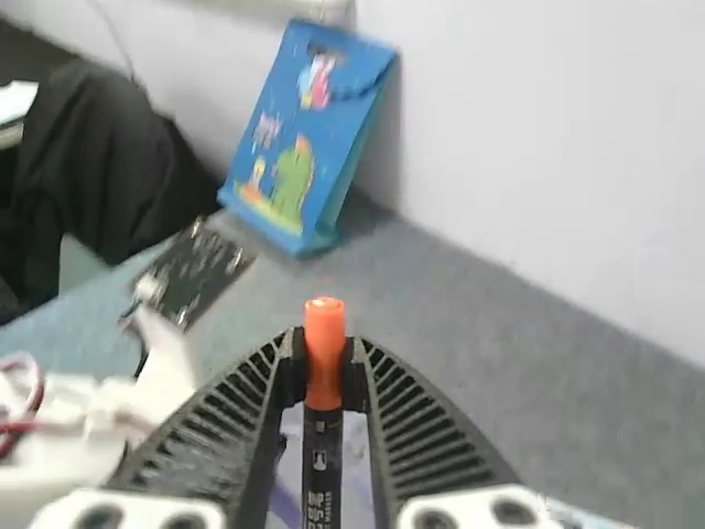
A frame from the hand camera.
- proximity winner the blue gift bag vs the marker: The marker
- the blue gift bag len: 11 in
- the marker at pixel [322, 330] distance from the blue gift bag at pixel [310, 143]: 22 in
